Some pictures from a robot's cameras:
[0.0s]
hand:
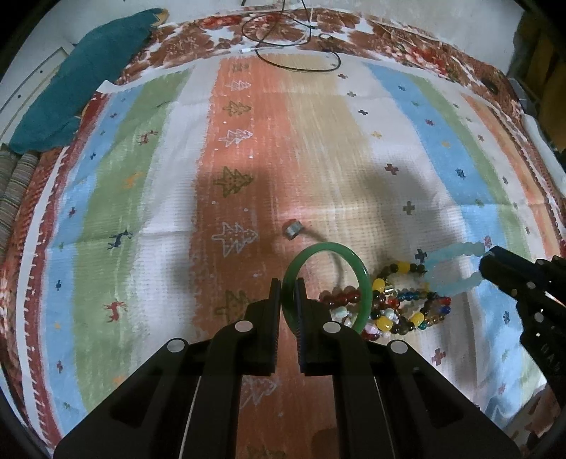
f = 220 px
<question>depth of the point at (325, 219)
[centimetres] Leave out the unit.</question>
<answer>21.2</answer>
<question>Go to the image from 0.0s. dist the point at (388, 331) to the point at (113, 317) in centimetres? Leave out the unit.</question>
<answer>27.5</answer>
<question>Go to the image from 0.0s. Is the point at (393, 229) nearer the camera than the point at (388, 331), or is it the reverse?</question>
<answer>point at (388, 331)</answer>
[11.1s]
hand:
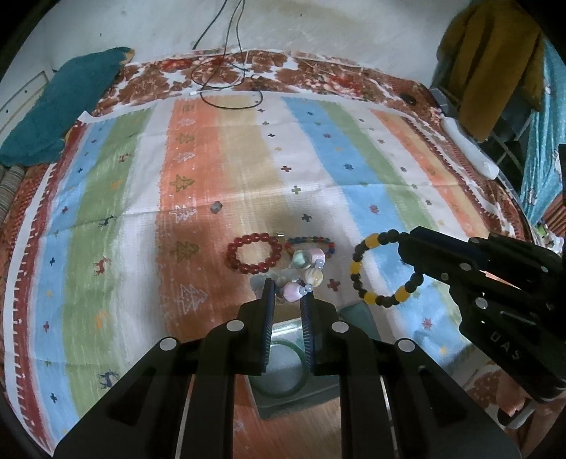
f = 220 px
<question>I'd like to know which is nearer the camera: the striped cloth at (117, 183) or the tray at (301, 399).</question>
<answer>tray</answer>
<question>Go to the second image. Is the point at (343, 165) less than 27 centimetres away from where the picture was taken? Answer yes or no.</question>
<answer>No.</answer>
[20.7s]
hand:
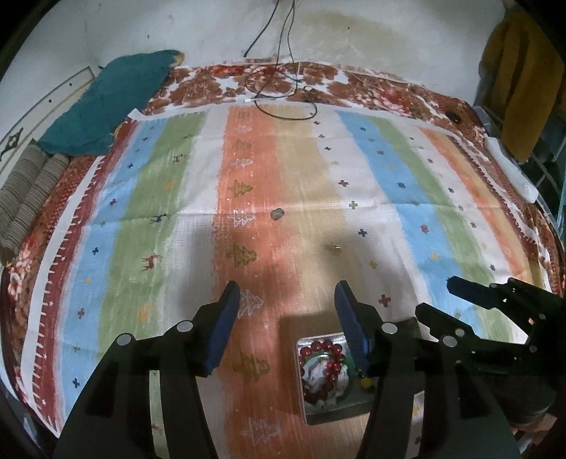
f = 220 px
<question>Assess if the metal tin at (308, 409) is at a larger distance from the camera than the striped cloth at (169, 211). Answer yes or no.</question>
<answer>No.</answer>
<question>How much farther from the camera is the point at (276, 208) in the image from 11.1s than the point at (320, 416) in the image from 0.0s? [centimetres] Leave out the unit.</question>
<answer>20.6</answer>
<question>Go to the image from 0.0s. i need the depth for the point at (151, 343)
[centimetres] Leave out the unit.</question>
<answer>15.4</answer>
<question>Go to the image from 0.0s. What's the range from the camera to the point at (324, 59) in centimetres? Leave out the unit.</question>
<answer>35.4</answer>
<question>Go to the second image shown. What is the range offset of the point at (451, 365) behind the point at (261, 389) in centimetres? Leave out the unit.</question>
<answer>3.7</answer>
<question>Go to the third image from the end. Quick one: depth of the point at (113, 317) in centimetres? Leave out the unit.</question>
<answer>15.9</answer>
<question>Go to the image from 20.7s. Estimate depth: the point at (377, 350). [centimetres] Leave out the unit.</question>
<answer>7.1</answer>
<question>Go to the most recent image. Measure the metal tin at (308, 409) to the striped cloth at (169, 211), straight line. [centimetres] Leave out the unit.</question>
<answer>35.0</answer>
